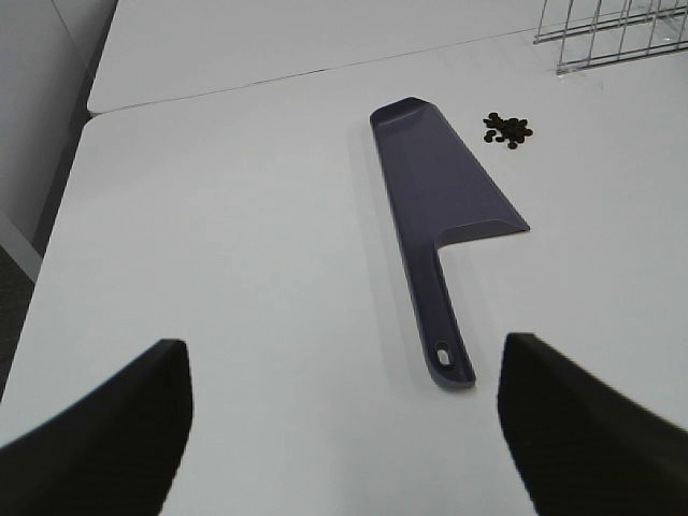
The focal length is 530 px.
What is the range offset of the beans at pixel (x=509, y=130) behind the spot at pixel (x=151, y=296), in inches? 3.3 in
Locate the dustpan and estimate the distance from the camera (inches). (x=435, y=204), 19.2 in
